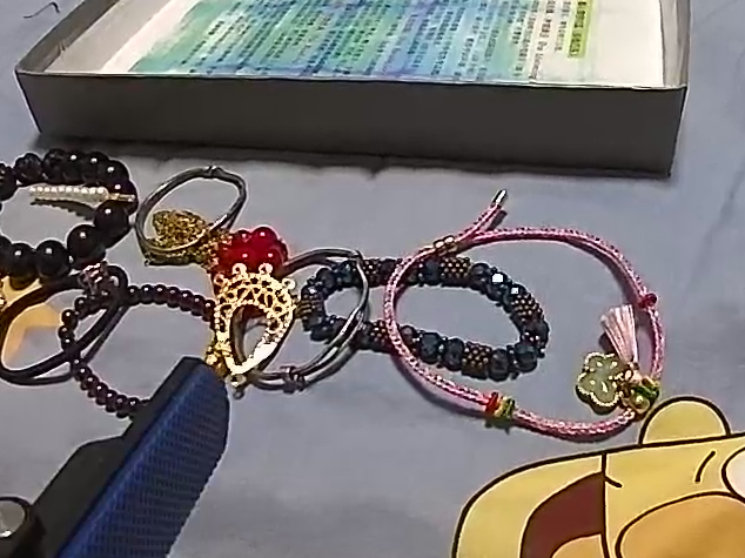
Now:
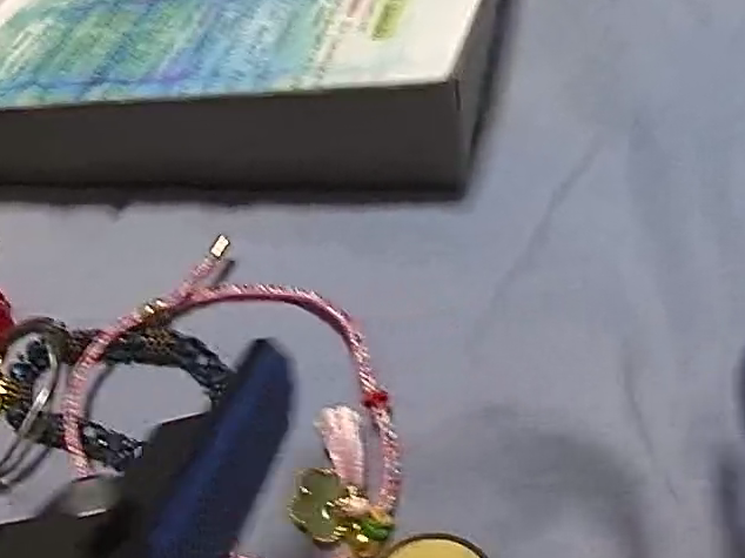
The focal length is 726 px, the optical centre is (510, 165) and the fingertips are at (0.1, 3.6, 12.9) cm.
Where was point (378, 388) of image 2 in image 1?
[649, 293]
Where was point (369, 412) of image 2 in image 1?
[642, 311]
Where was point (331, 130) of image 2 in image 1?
[572, 120]
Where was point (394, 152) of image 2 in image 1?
[621, 141]
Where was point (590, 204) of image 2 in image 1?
out of view
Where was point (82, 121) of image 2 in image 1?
[337, 94]
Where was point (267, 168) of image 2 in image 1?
[507, 147]
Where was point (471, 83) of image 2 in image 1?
[679, 95]
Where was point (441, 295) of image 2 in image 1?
[670, 239]
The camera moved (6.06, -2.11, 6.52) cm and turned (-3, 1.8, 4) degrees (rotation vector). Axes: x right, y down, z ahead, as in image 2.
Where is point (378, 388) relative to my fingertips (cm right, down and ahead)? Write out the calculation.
Match in image 1: (649, 293)
Lens distortion: small
Corrected for the turn = (649, 293) rotated by (3, -1.8, -4) degrees = (632, 244)
Parallax in x = 632 - 378 = 254 px
Pixels from centre = 632 - 510 = 122 px
Depth = (focal length * move right - pixels from centre * move ahead) / parallax = (726 * 6.06 - 122 * 6.52) / 254 = (4399.56 - 795.44) / 254 = 3604.12 / 254 = 14.2 cm
Right of the camera ≈ -2.7 cm
Down from the camera ≈ 4.6 cm
Offset = (right, down, depth) - fingertips = (-2.7, 4.6, 14.2) - (0.1, 3.6, 12.9) = (-2.8, 1.0, 1.3) cm
Between the fingers? maybe
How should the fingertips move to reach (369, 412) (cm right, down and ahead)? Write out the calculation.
Match in image 1: (642, 311)
Lens distortion: large, but it mostly cancels out here
Corrected for the turn = (642, 311) rotated by (3, -1.8, -4) degrees = (626, 263)
Parallax in x = 626 - 369 = 257 px
Pixels from centre = 626 - 510 = 116 px
Depth = (focal length * move right - pixels from centre * move ahead) / parallax = (726 * 6.06 - 116 * 6.52) / 257 = (4399.56 - 756.32) / 257 = 3643.24 / 257 = 14.2 cm
Right of the camera ≈ -2.9 cm
Down from the camera ≈ 5.1 cm
Offset = (right, down, depth) - fingertips = (-2.9, 5.1, 14.2) - (0.1, 3.6, 12.9) = (-3.0, 1.5, 1.3) cm
Between the fingers? maybe
